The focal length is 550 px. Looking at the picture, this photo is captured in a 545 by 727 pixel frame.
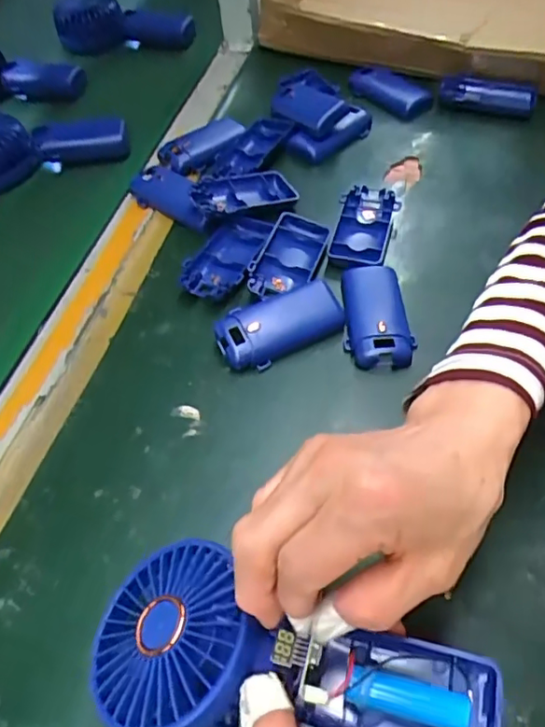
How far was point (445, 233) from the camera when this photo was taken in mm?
479

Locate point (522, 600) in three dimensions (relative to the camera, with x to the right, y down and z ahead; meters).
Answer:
(0.136, 0.129, 0.297)

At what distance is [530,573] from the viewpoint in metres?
0.305

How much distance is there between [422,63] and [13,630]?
673 mm

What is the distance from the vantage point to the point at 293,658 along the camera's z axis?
211 mm

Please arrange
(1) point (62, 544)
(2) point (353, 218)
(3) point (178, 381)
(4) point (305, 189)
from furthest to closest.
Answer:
1. (4) point (305, 189)
2. (2) point (353, 218)
3. (3) point (178, 381)
4. (1) point (62, 544)

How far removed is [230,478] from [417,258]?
245 mm

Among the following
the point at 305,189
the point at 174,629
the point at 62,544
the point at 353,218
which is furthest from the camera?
the point at 305,189

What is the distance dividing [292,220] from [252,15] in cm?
38.2

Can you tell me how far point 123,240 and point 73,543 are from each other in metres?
0.271

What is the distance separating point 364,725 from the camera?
219 millimetres

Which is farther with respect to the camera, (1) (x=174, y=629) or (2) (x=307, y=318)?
(2) (x=307, y=318)

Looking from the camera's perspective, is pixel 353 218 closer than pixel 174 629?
No

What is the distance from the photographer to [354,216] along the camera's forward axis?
0.488 meters

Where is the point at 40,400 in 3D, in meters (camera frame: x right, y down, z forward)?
(-0.163, 0.026, 0.383)

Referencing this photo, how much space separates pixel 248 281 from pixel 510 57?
390 mm

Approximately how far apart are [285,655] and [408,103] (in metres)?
0.569

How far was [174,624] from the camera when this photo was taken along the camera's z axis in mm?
244

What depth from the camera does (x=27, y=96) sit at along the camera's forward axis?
2.286ft

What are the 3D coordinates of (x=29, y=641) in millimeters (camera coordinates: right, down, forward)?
(-133, 152, 295)

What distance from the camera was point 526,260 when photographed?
0.934 feet

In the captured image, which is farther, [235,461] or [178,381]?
[178,381]

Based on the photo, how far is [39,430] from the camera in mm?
372
